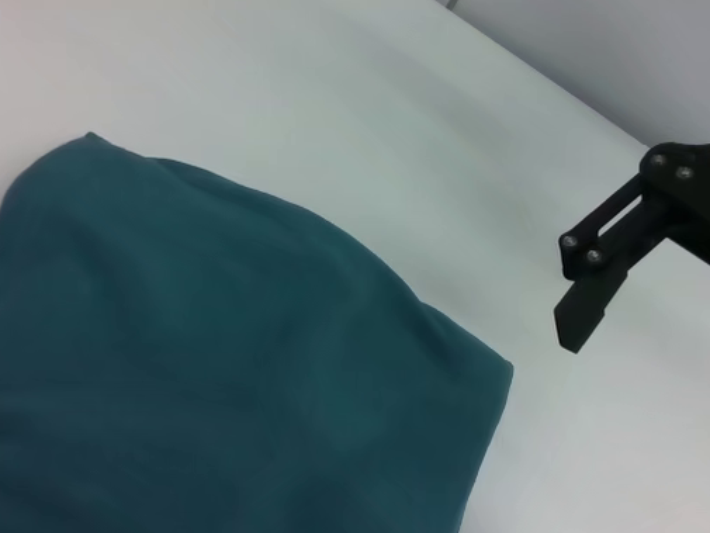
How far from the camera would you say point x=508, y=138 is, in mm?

roughly 625 mm

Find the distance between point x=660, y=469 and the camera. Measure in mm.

roughly 449 mm

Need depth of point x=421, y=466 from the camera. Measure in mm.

roughly 322 mm

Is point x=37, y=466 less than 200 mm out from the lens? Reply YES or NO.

NO

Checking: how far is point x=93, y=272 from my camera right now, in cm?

roughly 31.9 cm

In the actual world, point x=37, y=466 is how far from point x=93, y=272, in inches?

roughly 3.4 in

